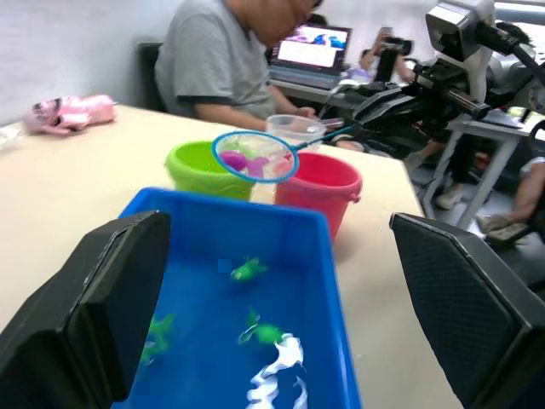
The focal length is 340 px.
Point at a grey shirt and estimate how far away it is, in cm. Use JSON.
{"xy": [210, 63], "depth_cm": 89.9}
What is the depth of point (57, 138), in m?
0.630
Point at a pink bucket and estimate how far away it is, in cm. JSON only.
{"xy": [326, 183], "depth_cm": 38.9}
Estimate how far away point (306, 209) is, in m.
0.370
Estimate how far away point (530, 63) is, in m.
0.263
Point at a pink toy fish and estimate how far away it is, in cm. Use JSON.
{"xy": [65, 115], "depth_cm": 62.8}
